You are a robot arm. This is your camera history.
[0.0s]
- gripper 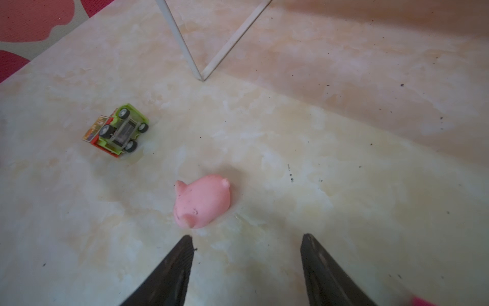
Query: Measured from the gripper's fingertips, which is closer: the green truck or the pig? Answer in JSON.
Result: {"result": "pig"}
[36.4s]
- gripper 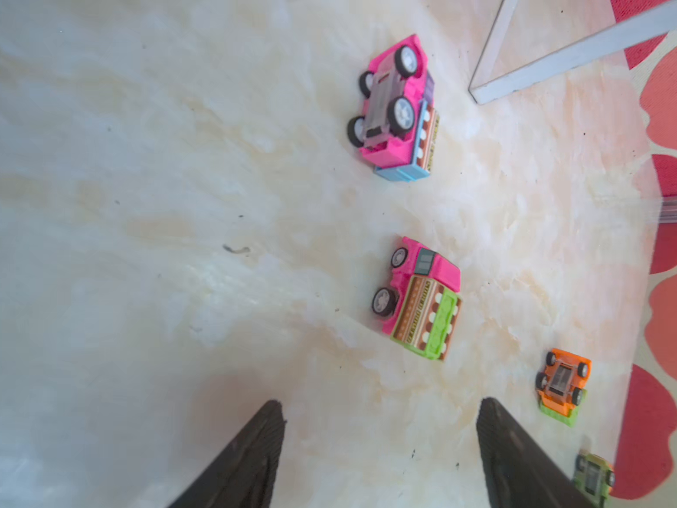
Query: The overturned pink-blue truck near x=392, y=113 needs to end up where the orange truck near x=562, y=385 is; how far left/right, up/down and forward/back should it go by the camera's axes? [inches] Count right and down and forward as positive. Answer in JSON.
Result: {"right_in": 6, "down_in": 6, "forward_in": 5}
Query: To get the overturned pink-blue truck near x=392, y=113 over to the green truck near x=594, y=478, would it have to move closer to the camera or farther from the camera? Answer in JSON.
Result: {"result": "farther"}
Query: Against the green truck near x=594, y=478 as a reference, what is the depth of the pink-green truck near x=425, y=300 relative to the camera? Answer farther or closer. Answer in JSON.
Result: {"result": "closer"}
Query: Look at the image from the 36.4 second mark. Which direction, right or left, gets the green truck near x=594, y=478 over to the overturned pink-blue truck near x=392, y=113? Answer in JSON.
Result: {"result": "left"}
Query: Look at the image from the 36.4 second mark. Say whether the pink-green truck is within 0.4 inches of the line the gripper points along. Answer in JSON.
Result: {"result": false}
